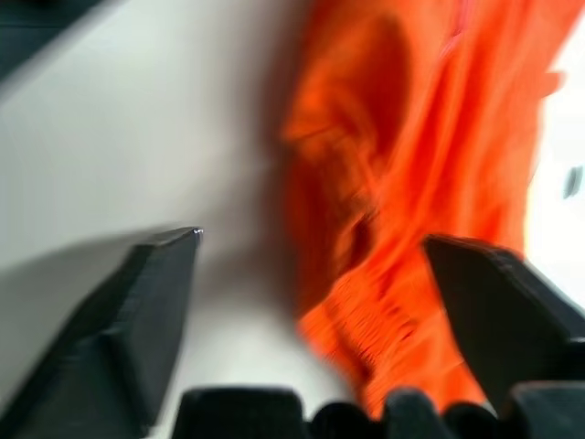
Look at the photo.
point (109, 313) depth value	2.4 inches.
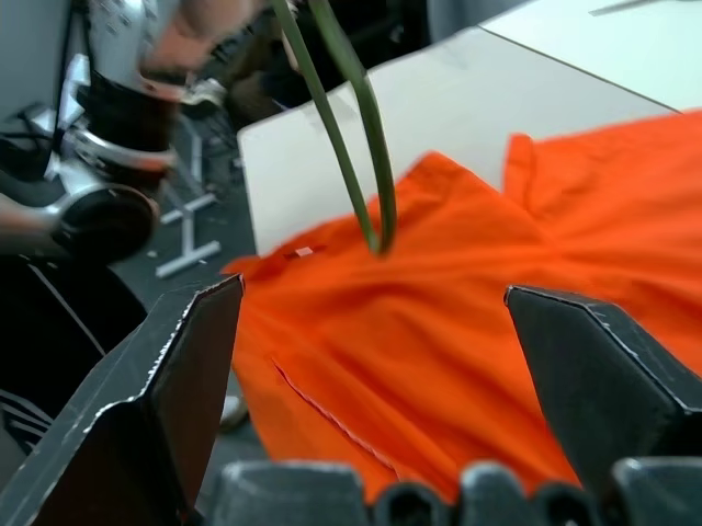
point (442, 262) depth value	12.0 inches.
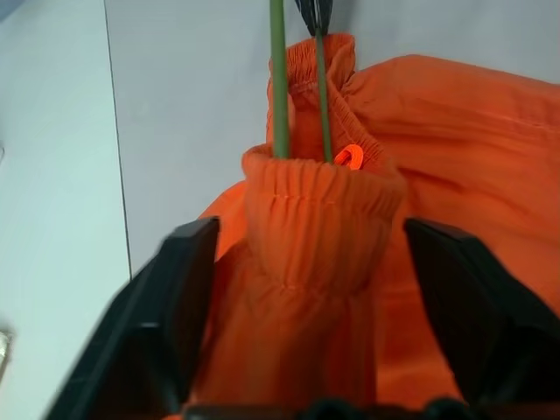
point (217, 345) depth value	3.1 inches.
